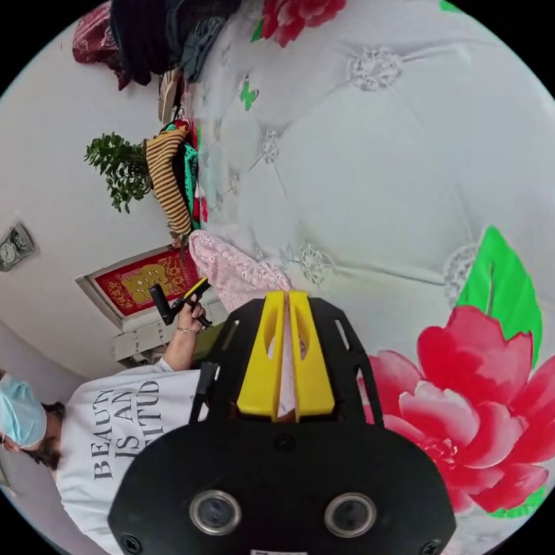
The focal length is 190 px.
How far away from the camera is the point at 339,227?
4.91 inches

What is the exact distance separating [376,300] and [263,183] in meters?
0.168

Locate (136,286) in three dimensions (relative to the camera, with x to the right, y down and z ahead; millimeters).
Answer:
(-1646, 70, 1849)

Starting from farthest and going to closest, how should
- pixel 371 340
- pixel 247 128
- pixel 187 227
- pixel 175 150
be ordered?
pixel 187 227 > pixel 175 150 > pixel 247 128 > pixel 371 340

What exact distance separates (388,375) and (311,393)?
0.088m

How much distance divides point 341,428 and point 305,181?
0.155 meters

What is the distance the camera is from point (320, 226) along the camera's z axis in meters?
0.141

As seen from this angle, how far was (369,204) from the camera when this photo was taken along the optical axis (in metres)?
0.099

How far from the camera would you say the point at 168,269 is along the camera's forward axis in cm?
193.3

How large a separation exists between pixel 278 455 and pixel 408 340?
0.098 m

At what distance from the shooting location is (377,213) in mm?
96

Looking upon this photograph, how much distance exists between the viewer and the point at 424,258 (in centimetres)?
7.8

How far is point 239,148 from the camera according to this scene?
0.226 meters

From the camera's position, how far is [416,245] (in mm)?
80

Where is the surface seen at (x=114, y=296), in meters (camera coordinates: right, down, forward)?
(-1.949, 0.170, 1.752)

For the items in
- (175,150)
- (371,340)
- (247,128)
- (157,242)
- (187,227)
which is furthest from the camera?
(157,242)

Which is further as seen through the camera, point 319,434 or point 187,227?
point 187,227

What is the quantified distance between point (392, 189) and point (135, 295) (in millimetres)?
2563

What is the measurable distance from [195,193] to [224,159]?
0.327 m

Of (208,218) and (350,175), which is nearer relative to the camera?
(350,175)

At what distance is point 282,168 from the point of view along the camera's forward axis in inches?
6.37

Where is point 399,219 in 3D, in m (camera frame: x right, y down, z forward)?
(0.063, -0.032, 0.085)

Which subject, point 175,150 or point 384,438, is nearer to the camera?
point 384,438
